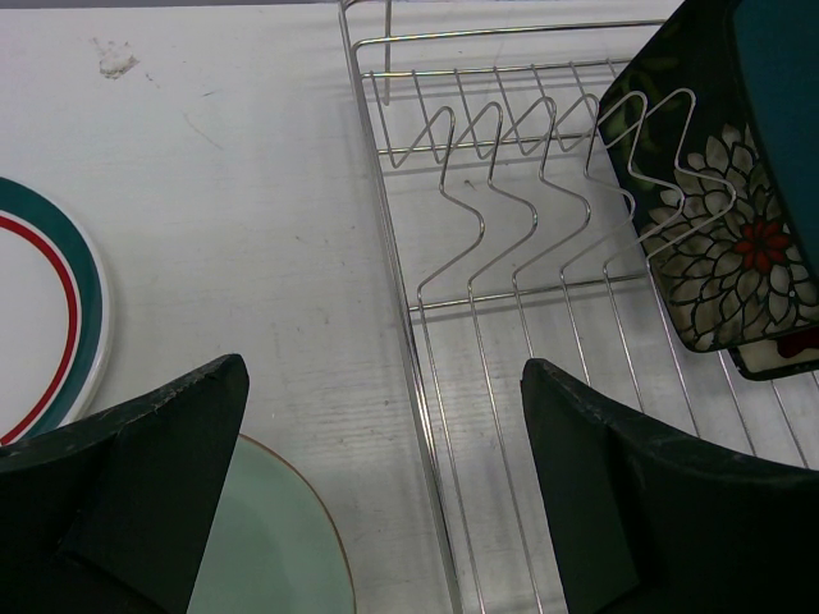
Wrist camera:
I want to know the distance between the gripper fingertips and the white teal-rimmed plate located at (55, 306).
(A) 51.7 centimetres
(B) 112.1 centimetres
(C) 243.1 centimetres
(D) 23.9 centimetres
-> (D) 23.9 centimetres
